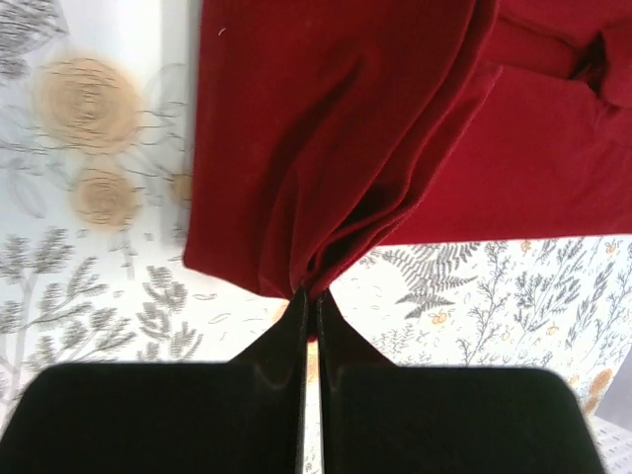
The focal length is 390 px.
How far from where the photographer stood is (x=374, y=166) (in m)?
0.142

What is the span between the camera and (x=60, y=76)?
0.159 m

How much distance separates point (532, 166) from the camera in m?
0.265

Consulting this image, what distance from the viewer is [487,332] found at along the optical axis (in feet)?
1.147

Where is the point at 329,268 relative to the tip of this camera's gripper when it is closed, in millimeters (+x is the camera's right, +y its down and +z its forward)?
(6, -9, -6)

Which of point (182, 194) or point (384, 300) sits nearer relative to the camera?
point (182, 194)

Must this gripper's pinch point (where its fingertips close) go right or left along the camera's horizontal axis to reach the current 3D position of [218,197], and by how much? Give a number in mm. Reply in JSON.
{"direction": "left", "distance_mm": 47}

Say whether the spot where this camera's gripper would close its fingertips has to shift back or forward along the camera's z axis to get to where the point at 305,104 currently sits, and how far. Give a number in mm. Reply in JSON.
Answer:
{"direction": "forward", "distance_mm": 30}

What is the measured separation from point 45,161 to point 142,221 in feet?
0.158

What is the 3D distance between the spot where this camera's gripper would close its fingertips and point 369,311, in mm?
142

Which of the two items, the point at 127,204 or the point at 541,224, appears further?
the point at 541,224

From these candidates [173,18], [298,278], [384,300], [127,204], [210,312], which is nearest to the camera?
[298,278]

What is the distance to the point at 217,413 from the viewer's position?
0.103ft

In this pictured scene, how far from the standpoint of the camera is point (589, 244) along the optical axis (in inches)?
14.13

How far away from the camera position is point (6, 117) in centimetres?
15.8

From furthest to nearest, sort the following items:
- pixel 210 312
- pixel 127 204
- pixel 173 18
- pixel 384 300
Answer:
pixel 384 300, pixel 210 312, pixel 127 204, pixel 173 18

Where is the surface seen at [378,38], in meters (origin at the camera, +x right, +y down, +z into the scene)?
(0.027, -0.086, 0.164)

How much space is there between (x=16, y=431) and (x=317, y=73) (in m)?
0.173

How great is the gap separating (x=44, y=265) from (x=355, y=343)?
170 mm

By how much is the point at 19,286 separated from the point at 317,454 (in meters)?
0.186

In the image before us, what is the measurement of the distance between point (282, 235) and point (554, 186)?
226 millimetres

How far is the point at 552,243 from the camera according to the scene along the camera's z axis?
33.6 centimetres

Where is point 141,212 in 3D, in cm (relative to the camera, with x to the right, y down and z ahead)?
(-8.7, -1.4, 19.3)

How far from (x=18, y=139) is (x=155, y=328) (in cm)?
11.5

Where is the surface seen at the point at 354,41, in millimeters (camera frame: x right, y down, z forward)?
(17, -88, 170)

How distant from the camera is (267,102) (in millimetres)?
179

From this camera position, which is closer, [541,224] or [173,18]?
[173,18]
